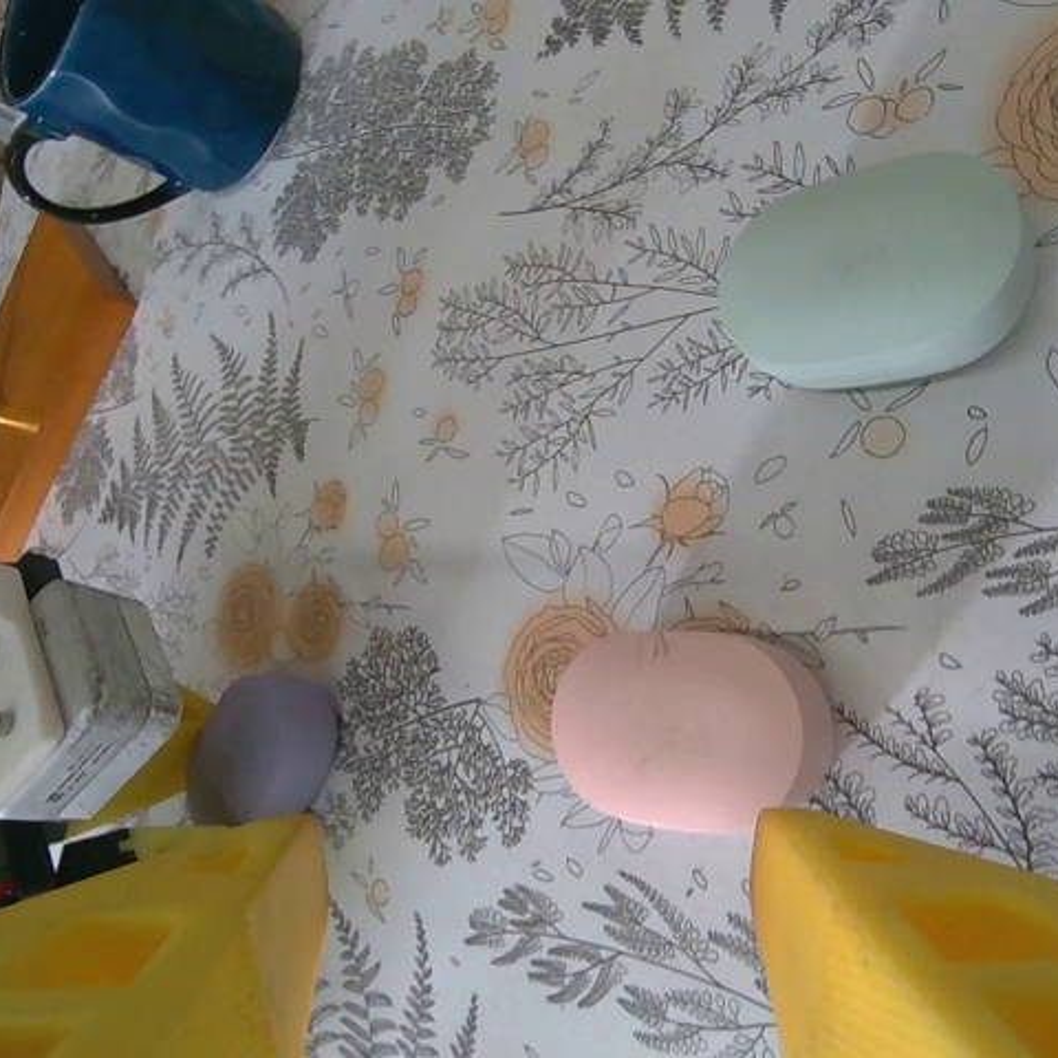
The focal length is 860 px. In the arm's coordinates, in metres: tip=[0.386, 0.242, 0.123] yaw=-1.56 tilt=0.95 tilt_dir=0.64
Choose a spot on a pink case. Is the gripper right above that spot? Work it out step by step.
Pink case: at (695, 728)
Where the gripper would land: (871, 811)
Gap right in the image ≈ -0.024 m
Gap up in the image ≈ 0.017 m
Image right, in the arm's axes = (cos(yaw), sin(yaw)) = (cos(-1.56), sin(-1.56)) = (0.011, -1.000)
Image up, in the arm's axes = (-sin(yaw), cos(yaw)) = (1.000, 0.011)
Move = gap right × image right + gap up × image up = -0.024 × (0.011, -1.000) + 0.017 × (1.000, 0.011) = (0.017, 0.024) m
New position = tip + move = (0.386, 0.242) + (0.017, 0.024) = (0.403, 0.266) m
Length of the move = √(0.017² + 0.024²) = 0.029 m
Lined up (within 0.02 m)? 0.029 ≥ 0.02, so no
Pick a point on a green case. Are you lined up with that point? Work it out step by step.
Green case: at (876, 270)
Where the gripper would land: (871, 811)
Gap right in the image ≈ 0.023 m
Gap up in the image ≈ 0.101 m
Image right, in the arm's axes = (cos(yaw), sin(yaw)) = (cos(-1.56), sin(-1.56)) = (0.011, -1.000)
Image up, in the arm's axes = (-sin(yaw), cos(yaw)) = (1.000, 0.011)
Move = gap right × image right + gap up × image up = 0.023 × (0.011, -1.000) + 0.101 × (1.000, 0.011) = (0.101, -0.022) m
New position = tip + move = (0.386, 0.242) + (0.101, -0.022) = (0.487, 0.220) m
Length of the move = √(0.101² + (-0.022)²) = 0.103 m
Lined up (within 0.02 m)? 0.103 ≥ 0.02, so no
